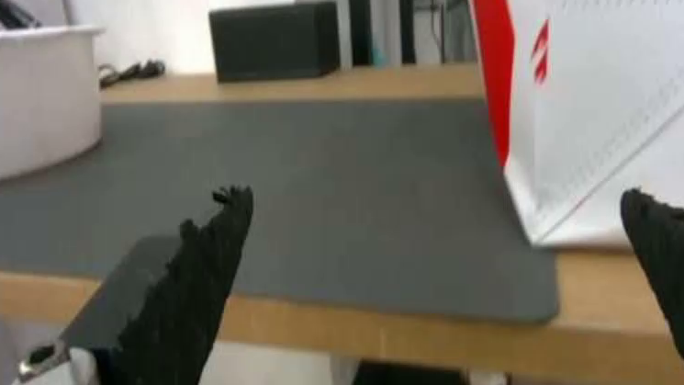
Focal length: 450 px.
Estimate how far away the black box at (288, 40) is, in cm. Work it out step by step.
Actual size ≈ 22.3 cm
Edges: (213, 46), (337, 37)
Size in pixels = √((337 - 213)² + (46 - 37)²) = 124 px
Distance = focal length · actual size / size in pixels = 450 · 22.3 / 124 = 80.9 cm
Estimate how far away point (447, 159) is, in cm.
40.6
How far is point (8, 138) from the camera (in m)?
0.391
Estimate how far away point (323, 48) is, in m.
0.795
